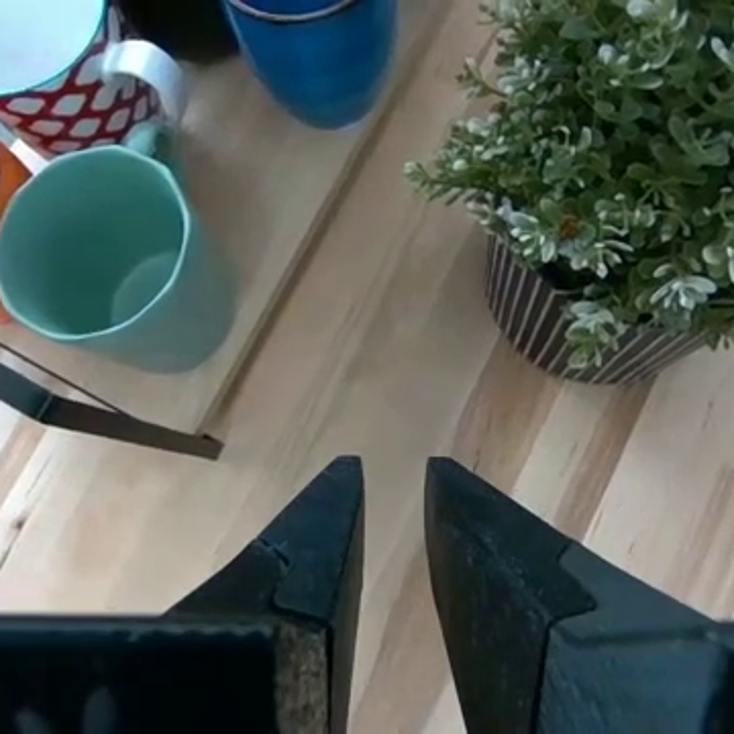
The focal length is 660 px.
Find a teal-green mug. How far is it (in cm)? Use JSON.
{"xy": [113, 278], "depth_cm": 35.6}
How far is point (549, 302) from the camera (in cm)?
28.1
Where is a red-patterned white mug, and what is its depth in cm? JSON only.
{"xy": [54, 64], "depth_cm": 29.0}
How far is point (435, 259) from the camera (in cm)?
40.4
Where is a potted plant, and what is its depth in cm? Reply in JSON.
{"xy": [696, 172], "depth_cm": 19.6}
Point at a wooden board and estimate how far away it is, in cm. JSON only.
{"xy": [266, 166], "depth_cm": 38.6}
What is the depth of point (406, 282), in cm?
40.3
